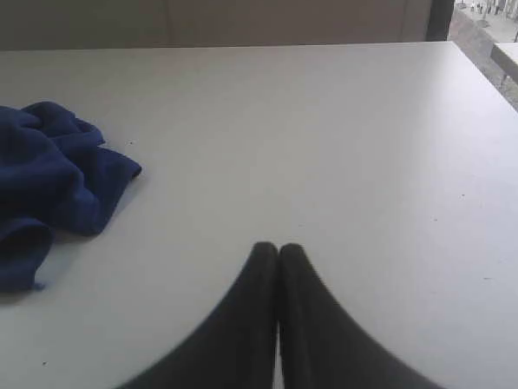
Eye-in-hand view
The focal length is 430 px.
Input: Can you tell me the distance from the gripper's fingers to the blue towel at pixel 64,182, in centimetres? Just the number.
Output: 30.0
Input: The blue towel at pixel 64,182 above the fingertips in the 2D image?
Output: yes
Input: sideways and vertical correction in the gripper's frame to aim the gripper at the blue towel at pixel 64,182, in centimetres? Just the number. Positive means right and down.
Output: (-17.5, 7.1)
